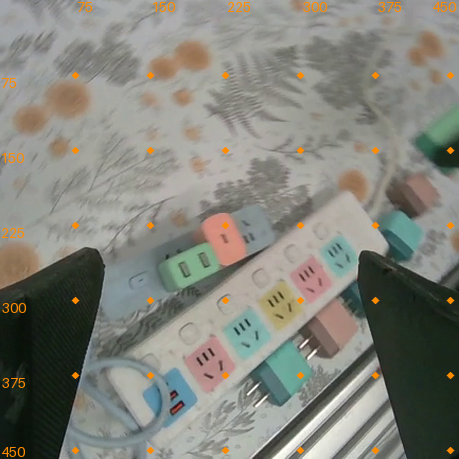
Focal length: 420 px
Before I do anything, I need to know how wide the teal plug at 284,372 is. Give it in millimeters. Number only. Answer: 46
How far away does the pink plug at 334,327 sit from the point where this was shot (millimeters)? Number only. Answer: 401
